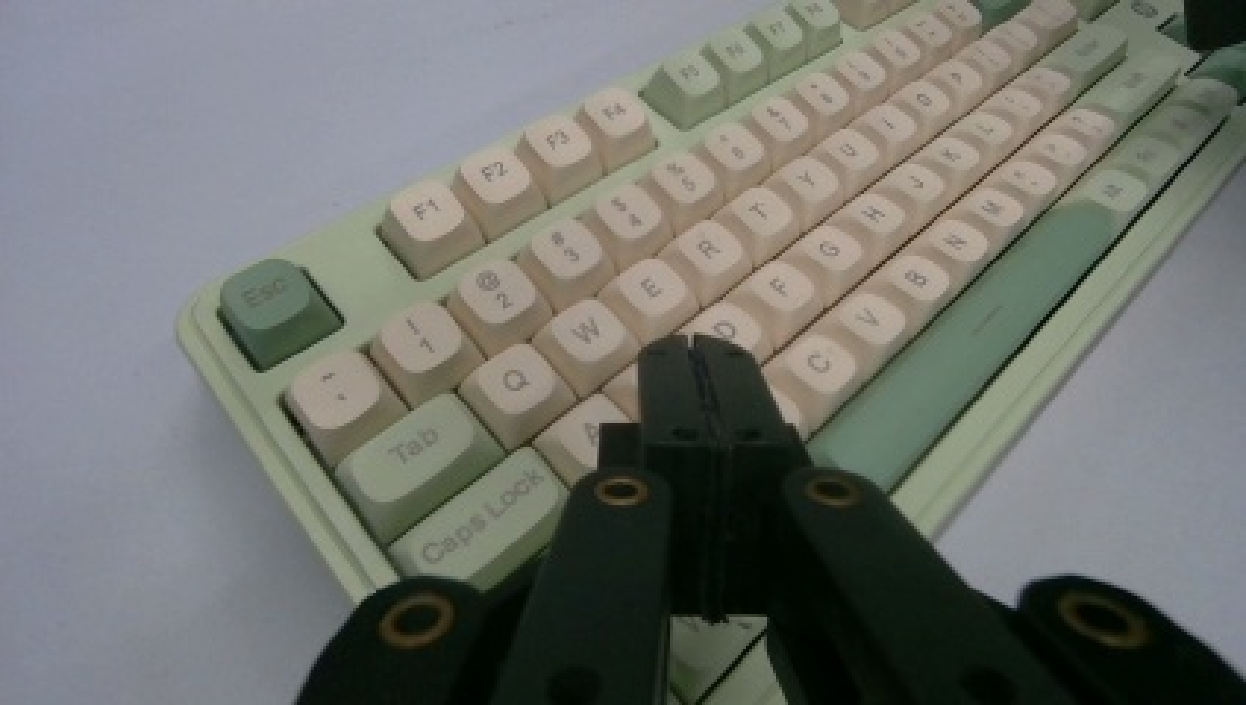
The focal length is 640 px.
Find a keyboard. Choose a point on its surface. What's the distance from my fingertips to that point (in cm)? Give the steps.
Where the fingertips would meet: pixel (677, 395), depth ≈ 11.4 cm
Keyboard: pixel (886, 186), depth ≈ 17.1 cm
Ahead = object depth − fingertip depth = 17.1 − 11.4 = 5.7 cm
Right of the fingertips ≈ 6.1 cm
Down from the fingertips ≈ -5.2 cm
Distance = √(ahead² + right² + down²) = √(5.7² + 6.1² + (-5.2)²) = 9.8 cm
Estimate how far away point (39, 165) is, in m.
0.198
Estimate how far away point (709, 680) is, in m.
0.105
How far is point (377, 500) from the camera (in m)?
0.113
